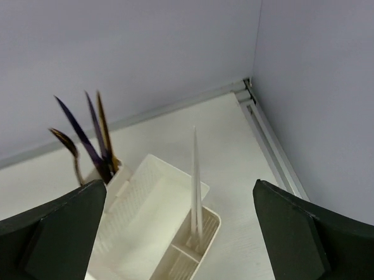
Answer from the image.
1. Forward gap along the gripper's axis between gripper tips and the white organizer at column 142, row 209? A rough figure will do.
Around 0.15 m.
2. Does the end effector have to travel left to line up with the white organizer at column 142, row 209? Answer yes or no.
Yes.
